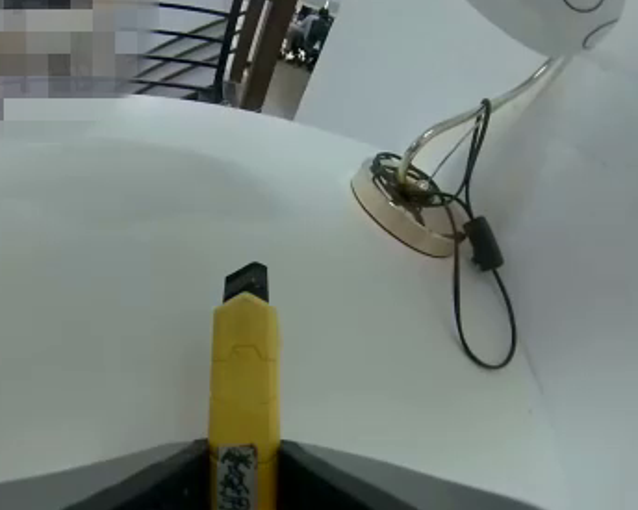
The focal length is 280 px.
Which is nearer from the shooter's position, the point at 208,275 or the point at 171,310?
the point at 171,310

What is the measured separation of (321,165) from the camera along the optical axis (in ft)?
1.176

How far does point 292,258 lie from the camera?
0.725 feet

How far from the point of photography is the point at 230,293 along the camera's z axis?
0.375 ft

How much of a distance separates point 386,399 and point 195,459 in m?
0.135

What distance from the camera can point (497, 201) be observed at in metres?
0.359

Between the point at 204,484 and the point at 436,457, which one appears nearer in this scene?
the point at 204,484

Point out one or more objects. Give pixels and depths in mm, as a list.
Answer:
- yellow utility knife [245, 386]: 95 mm

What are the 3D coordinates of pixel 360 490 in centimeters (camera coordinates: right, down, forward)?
(1.5, 6.3, 6.2)

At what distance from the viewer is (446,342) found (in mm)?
240

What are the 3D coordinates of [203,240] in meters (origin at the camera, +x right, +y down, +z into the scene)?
(-0.083, -0.013, 0.194)

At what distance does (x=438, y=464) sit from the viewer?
0.158 meters

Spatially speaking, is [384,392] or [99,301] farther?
[384,392]

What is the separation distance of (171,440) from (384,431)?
128 mm

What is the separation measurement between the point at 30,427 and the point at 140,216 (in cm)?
15.9

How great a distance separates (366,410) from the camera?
6.36 inches

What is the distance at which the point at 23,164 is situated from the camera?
0.535 ft

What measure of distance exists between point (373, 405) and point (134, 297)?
165 mm
